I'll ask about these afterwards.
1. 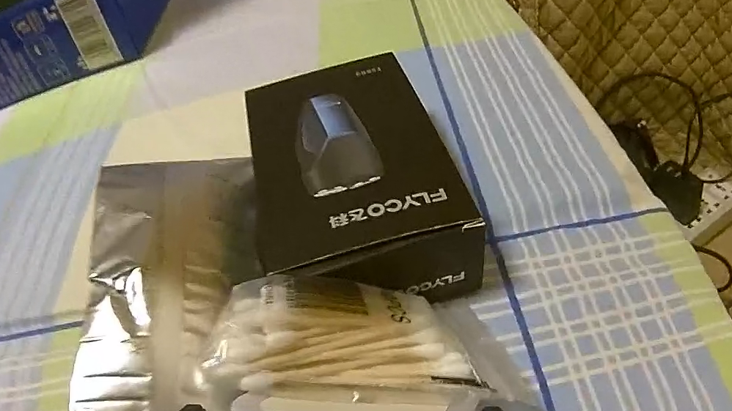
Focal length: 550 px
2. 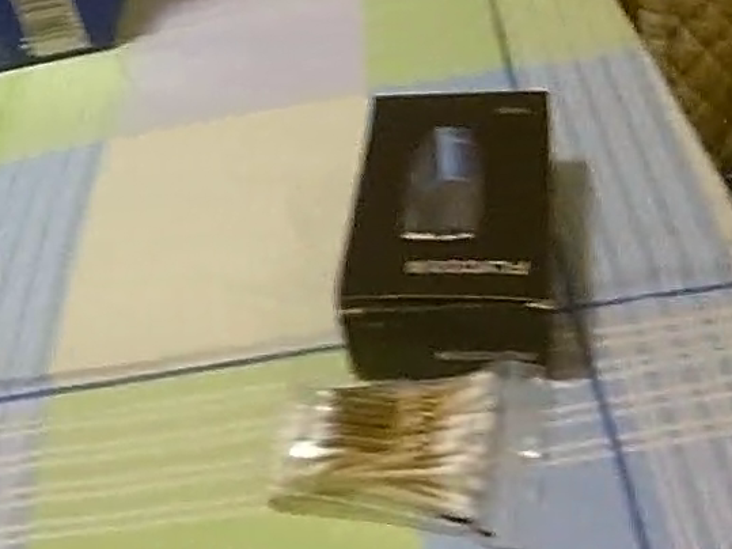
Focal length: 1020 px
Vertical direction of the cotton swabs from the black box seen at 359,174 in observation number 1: down
